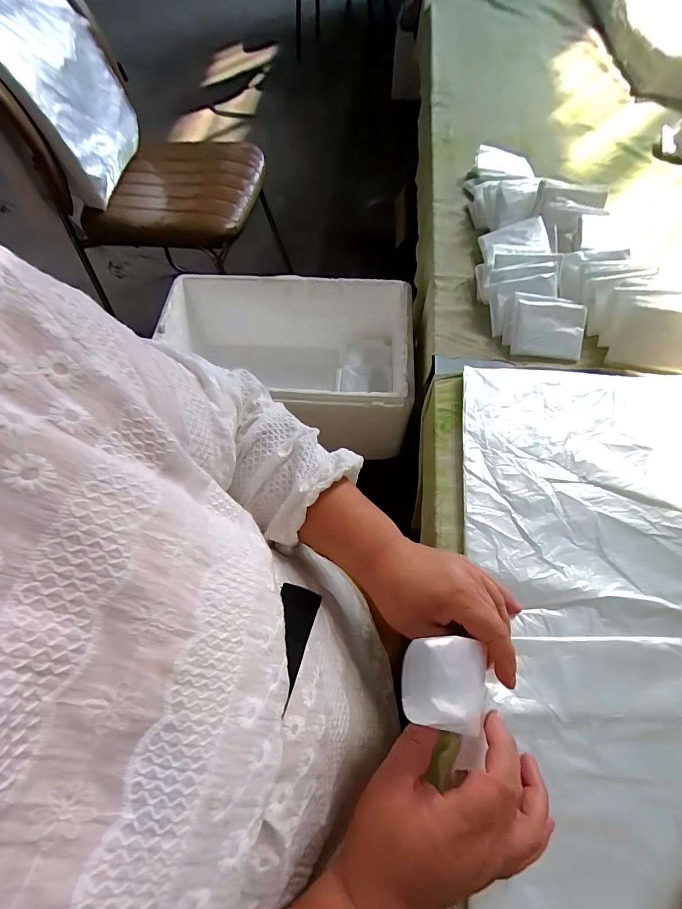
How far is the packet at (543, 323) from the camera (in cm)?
47.6
